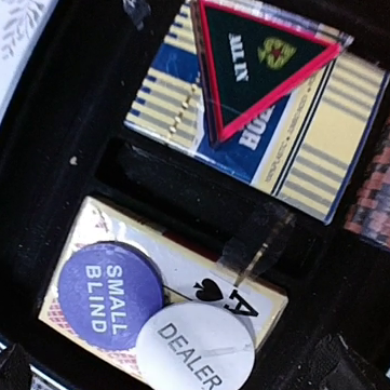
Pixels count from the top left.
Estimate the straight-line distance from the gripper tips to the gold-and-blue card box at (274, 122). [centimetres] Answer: ~9.3 centimetres.
